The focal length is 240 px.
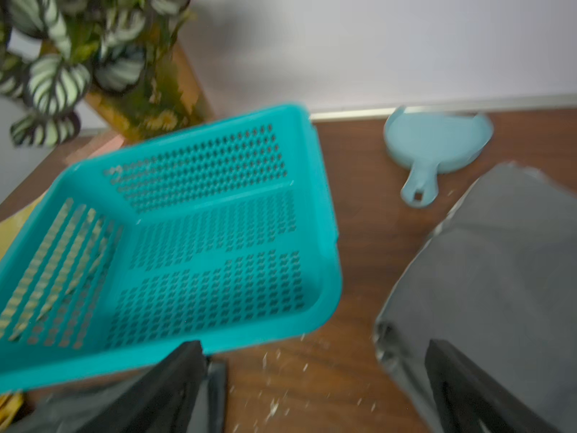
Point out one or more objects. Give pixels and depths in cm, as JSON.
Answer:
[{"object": "plain grey cloth", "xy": [529, 281], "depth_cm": 22.3}]

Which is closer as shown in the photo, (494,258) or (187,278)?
(494,258)

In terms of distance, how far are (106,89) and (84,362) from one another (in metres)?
0.249

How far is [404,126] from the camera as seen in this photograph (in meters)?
0.400

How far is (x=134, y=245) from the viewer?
1.285ft

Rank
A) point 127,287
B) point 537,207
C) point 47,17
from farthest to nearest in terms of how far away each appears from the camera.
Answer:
point 127,287
point 537,207
point 47,17

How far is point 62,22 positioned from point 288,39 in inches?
11.11

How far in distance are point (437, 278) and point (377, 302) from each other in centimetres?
6.5

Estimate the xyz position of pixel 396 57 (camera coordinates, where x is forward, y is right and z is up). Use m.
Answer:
(0.370, 0.167, 0.230)

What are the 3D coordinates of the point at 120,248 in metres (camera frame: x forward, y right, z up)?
(0.390, -0.263, -0.046)

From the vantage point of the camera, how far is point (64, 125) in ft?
0.862

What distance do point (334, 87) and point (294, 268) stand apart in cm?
31.5

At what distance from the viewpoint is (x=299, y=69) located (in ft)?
1.396

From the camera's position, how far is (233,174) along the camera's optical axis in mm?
368

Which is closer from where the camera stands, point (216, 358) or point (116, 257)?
point (216, 358)

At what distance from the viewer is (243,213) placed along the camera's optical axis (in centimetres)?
37.8

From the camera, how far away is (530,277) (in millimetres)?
224

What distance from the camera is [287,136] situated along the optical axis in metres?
0.332
